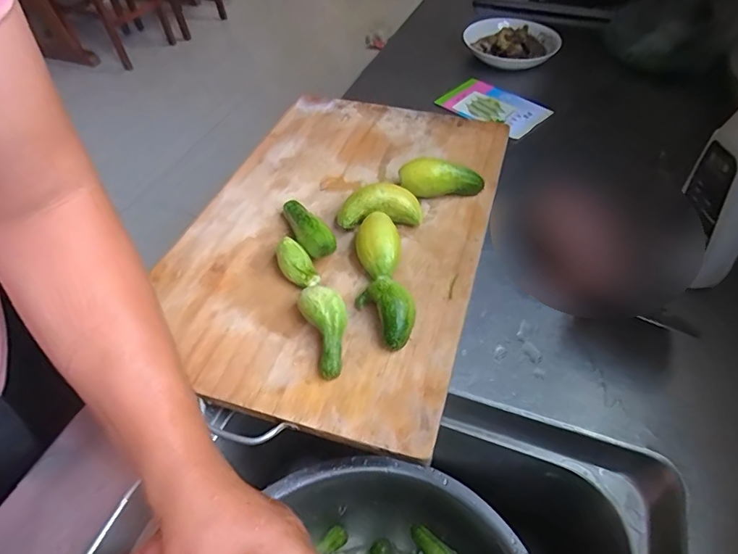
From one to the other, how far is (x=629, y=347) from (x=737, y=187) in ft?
0.554

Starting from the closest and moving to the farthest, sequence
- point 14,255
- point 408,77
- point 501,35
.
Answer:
point 14,255 < point 501,35 < point 408,77

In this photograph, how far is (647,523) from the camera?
1.137 ft

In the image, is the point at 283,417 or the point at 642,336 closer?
the point at 283,417

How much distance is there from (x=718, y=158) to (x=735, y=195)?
0.039 m

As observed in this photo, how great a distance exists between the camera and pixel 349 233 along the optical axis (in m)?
0.522

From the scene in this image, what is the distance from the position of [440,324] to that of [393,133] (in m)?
0.332

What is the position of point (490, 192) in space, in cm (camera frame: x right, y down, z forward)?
(15.3, -10.6, 55.5)

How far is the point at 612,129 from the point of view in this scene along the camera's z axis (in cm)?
83.4

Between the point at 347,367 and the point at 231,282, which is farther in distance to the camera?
the point at 231,282

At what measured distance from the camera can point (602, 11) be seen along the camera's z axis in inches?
33.07

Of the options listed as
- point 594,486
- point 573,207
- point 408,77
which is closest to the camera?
point 594,486

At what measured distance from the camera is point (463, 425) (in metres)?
0.410

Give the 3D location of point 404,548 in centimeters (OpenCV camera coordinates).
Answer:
(4.0, 29.5, 48.9)

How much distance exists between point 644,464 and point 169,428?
36.0 cm

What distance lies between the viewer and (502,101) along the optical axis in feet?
2.372

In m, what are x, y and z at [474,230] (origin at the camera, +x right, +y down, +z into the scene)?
(0.121, -0.053, 0.508)

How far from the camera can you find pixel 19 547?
0.350 meters

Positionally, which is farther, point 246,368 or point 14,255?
point 246,368

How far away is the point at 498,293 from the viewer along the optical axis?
1.572 ft

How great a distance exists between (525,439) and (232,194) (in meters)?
0.430

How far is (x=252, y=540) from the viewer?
0.263 m

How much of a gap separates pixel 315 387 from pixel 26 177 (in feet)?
0.812
